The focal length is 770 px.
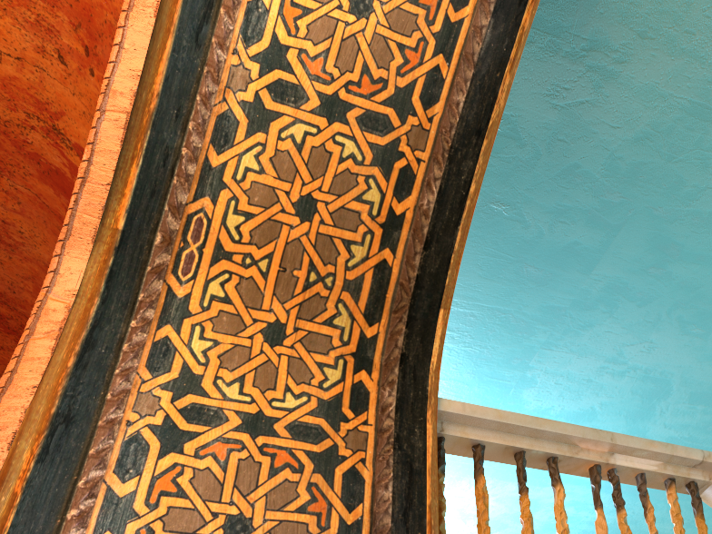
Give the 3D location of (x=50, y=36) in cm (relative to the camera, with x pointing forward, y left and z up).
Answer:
(423, 138, 105)

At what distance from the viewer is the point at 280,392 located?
257cm

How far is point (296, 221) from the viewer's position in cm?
280

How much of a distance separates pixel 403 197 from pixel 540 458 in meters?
1.09

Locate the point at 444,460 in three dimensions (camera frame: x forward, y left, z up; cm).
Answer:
(264, -30, -66)

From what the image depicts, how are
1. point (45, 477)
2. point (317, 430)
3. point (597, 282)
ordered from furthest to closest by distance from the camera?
point (597, 282), point (317, 430), point (45, 477)

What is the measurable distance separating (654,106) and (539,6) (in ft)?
2.35

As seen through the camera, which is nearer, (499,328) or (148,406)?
(148,406)

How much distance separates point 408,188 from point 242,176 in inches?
21.6

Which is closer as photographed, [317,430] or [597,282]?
[317,430]

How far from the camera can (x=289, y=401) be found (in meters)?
2.55

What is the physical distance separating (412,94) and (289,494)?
141 cm

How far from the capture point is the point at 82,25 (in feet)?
13.3

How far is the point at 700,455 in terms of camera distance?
2.88 m

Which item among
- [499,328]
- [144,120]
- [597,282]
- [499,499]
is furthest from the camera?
[499,499]

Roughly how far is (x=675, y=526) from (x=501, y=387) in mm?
2053

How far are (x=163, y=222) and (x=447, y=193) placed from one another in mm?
931

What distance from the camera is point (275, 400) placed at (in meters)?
2.54

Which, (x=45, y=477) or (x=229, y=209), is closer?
(x=45, y=477)

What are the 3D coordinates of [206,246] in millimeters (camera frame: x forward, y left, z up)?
(2731, 463, 60)

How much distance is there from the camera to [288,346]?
2.68 metres

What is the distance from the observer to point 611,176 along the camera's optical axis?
12.0ft

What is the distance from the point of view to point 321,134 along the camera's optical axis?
2.81 metres
